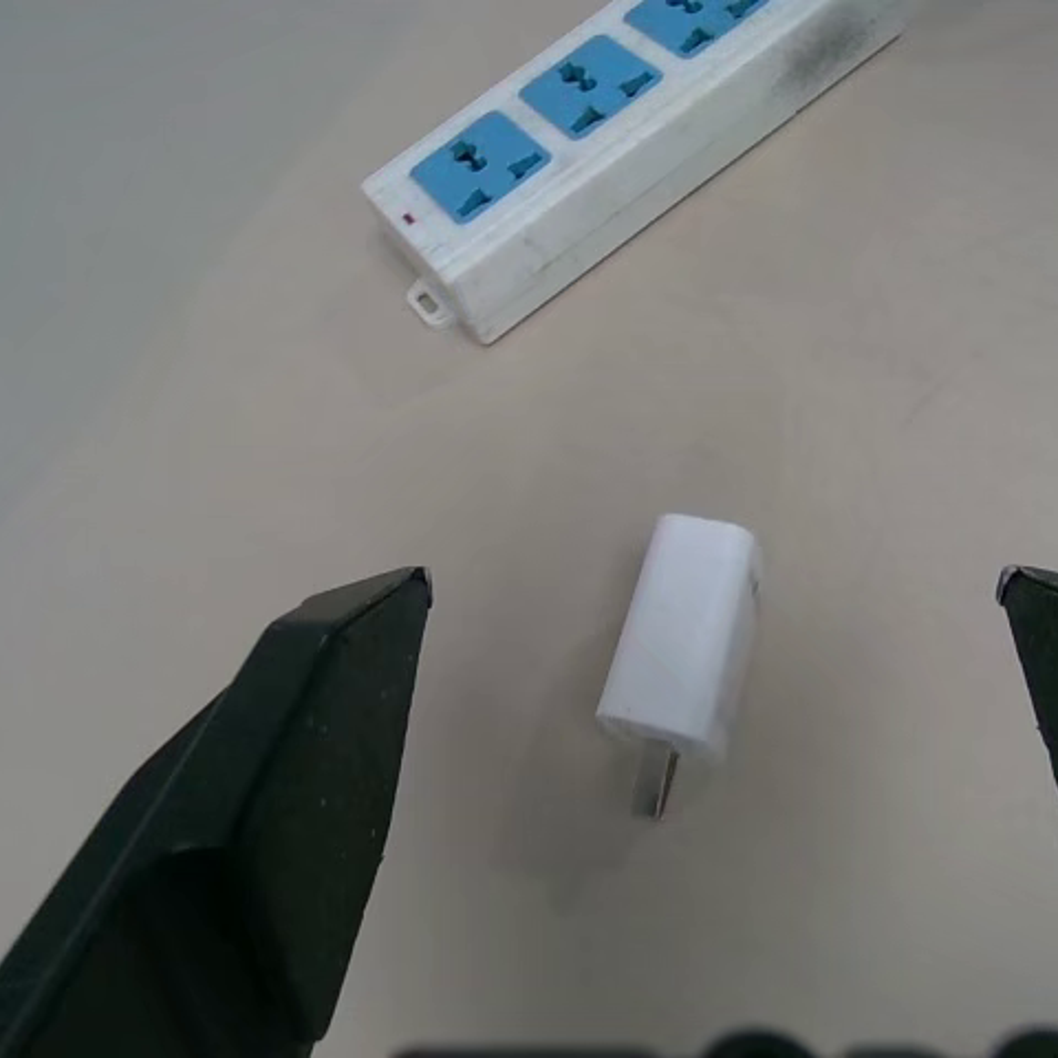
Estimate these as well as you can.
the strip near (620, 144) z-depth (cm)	24.3
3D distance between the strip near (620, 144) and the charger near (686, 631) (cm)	14.9
